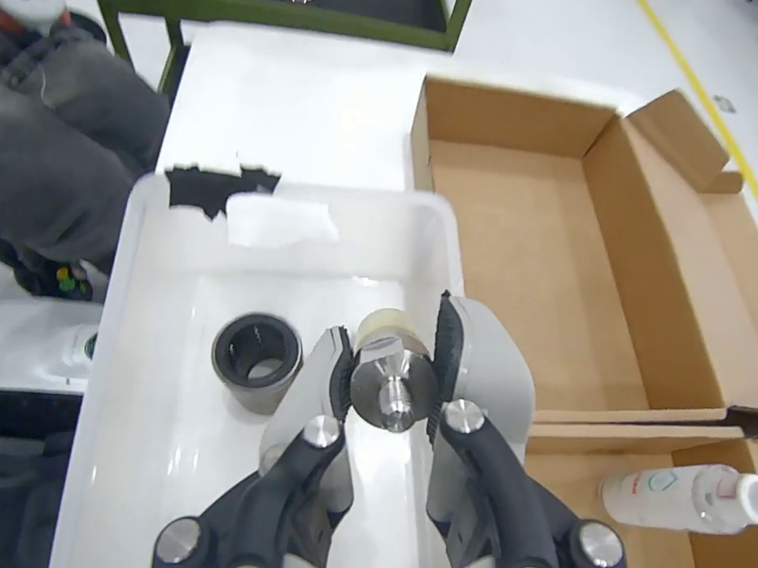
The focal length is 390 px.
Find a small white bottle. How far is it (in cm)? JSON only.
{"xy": [700, 498], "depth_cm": 21.9}
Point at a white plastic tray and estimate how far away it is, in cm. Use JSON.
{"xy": [164, 439], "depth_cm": 26.5}
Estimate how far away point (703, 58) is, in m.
2.043
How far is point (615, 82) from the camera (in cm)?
167.8
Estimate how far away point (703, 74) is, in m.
1.954
